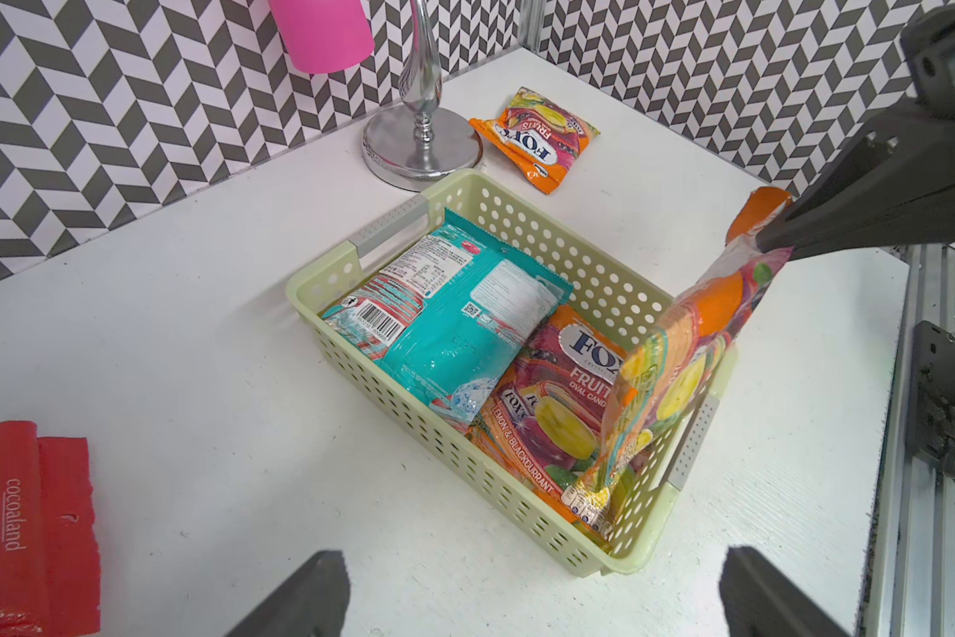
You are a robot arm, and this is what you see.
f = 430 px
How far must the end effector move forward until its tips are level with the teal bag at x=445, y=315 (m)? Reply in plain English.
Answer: 0.243 m along the approach axis.
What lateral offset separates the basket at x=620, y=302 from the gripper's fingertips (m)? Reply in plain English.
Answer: Something like 0.105 m right.
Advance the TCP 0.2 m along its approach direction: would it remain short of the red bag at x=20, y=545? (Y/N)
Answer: N.
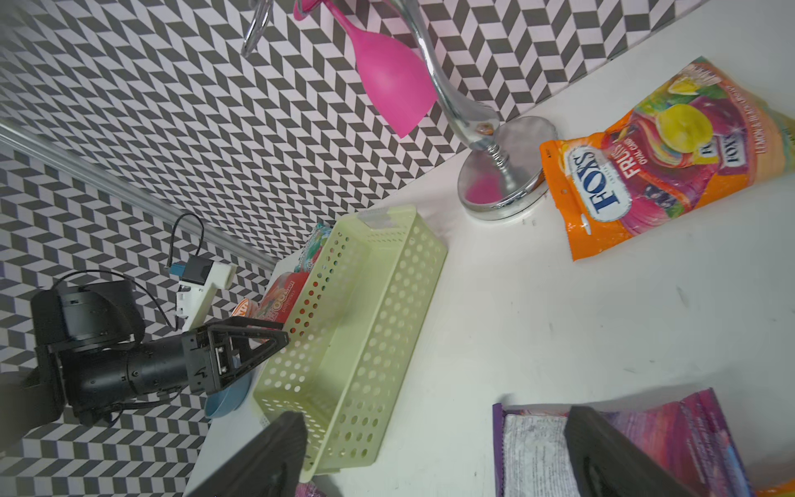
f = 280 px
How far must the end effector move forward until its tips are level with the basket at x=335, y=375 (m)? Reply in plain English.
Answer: 0.239 m along the approach axis.
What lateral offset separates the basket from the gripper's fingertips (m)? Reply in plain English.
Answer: Something like 0.132 m left.
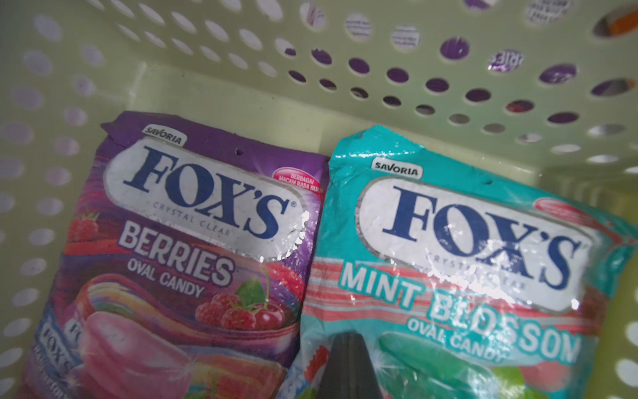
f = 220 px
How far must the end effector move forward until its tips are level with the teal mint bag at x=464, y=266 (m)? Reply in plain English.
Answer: 0.010 m along the approach axis.
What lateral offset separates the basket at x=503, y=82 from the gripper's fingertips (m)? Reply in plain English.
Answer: Something like 0.059 m right.
